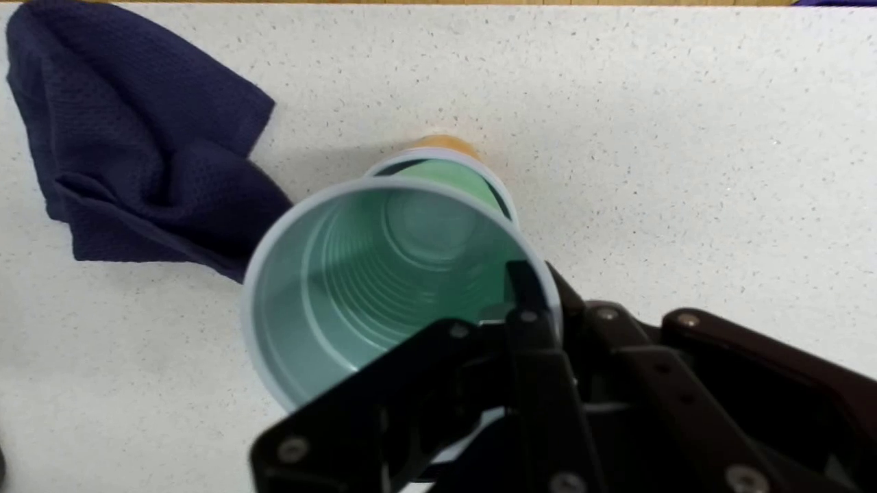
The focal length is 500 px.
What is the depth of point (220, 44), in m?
0.354
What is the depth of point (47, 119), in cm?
36.3
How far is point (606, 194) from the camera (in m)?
0.382
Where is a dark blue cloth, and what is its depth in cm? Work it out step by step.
Pixel: (144, 117)
Endpoints: (129, 261), (160, 26)
Apparent size = sqrt((160 - 129)^2 + (261 - 26)^2) = 237 px
Real size ≈ 17.4 cm
Depth = focal length * real size / apparent size = 500 * 17.4 / 237 = 36.7 cm
